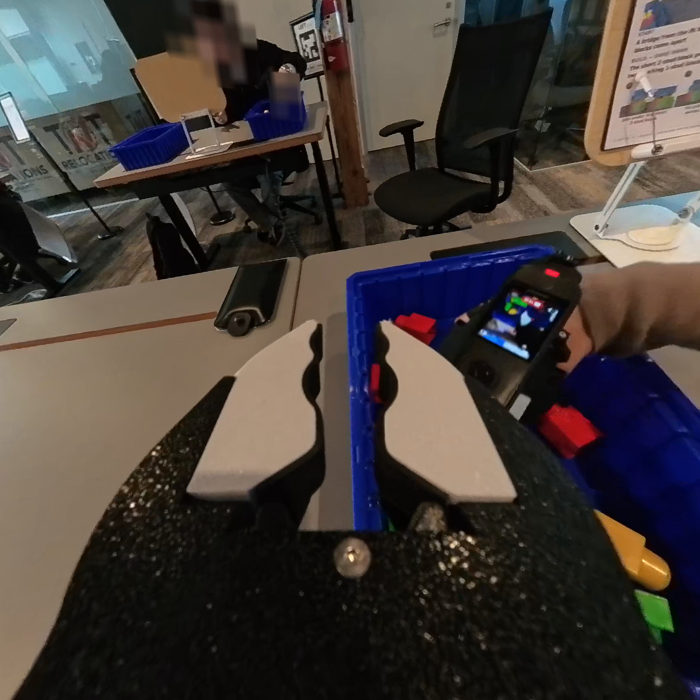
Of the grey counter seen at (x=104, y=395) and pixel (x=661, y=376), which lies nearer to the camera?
pixel (x=661, y=376)
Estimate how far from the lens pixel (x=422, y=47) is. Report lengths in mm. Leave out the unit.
2839
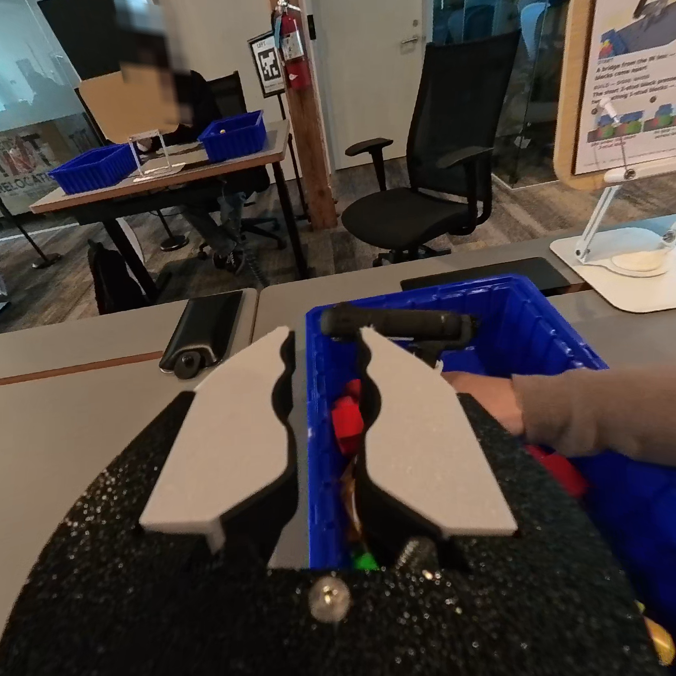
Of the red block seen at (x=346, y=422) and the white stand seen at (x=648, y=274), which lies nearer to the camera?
red block
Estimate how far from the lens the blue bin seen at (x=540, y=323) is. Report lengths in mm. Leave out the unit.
388
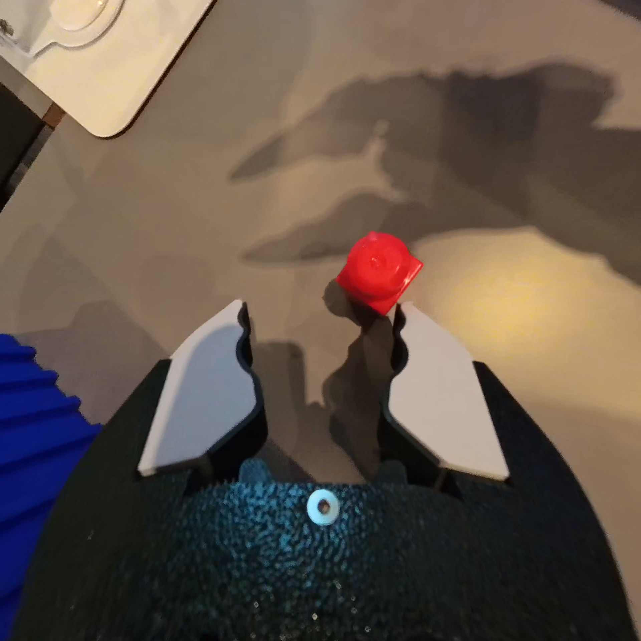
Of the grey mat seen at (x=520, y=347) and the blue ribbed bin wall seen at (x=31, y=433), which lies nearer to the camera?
grey mat
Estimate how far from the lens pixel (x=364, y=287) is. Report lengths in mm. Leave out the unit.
113
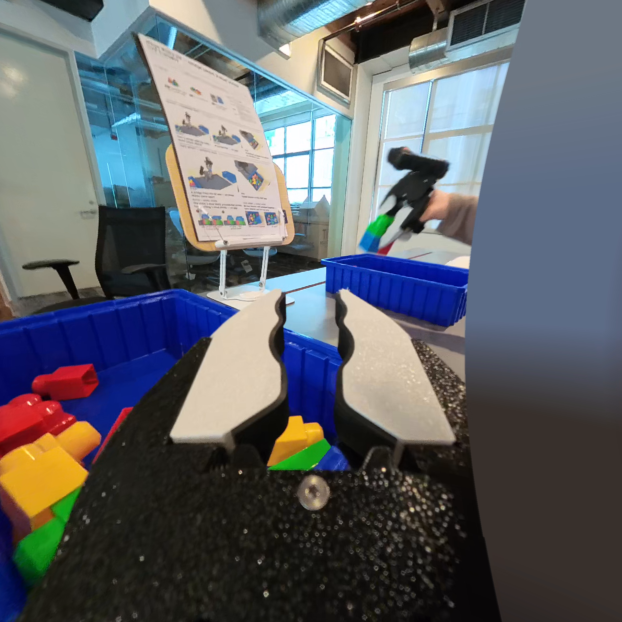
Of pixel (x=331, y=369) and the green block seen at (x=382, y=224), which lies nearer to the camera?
pixel (x=331, y=369)
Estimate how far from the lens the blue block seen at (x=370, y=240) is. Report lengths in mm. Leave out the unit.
548
